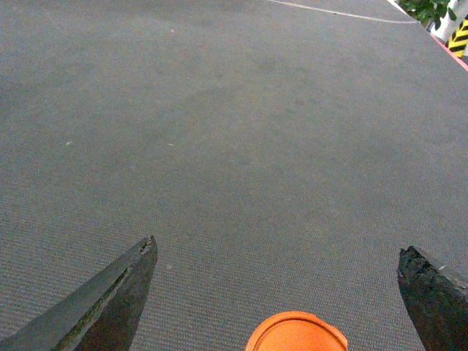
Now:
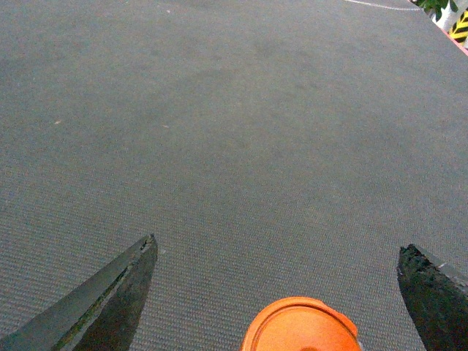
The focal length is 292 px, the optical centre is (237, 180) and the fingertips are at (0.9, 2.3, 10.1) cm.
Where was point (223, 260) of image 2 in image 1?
[226, 275]
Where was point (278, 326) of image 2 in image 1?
[276, 339]
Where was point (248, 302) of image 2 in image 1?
[250, 314]
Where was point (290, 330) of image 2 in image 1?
[287, 343]
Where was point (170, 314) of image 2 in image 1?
[177, 327]
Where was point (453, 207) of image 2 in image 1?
[448, 220]
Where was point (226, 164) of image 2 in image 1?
[228, 181]
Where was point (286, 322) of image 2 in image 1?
[284, 335]
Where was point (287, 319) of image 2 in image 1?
[283, 333]
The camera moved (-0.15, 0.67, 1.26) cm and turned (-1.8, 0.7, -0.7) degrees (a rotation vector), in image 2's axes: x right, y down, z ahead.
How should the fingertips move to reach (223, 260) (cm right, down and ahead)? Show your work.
Match in image 1: (226, 275)
Lens distortion: small
Corrected for the turn = (226, 275) rotated by (1.8, -0.7, 0.7) degrees = (221, 265)
Disparity in y = 265 - 260 = 5 px, too small to triangulate
Depth by eye: about 19.7 cm
Right of the camera = (x - centre x) * depth / focal length = (223 - 237) * 19.7 / 292 = -0.9 cm
Down from the camera = (y - centre y) * depth / focal length = (260 - 180) * 19.7 / 292 = 5.4 cm
From the fingertips = (right, down, depth) - fingertips = (-0.9, 5.4, 19.7) - (0.9, 2.3, 10.1) = (-1.8, 3.1, 9.6) cm
Between the fingers? no
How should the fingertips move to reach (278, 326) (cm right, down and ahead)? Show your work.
Match in image 1: (276, 339)
Lens distortion: small
Corrected for the turn = (276, 339) rotated by (1.8, -0.7, 0.7) degrees = (270, 328)
Disparity in x = 270 - 278 = -8 px, too small to triangulate
Depth by eye: about 9.4 cm
Right of the camera = (x - centre x) * depth / focal length = (278 - 237) * 9.4 / 292 = 1.3 cm
Down from the camera = (y - centre y) * depth / focal length = (326 - 180) * 9.4 / 292 = 4.7 cm
From the fingertips = (right, down, depth) - fingertips = (1.3, 4.7, 9.4) - (0.9, 2.3, 10.1) = (0.4, 2.4, -0.7) cm
Between the fingers? no
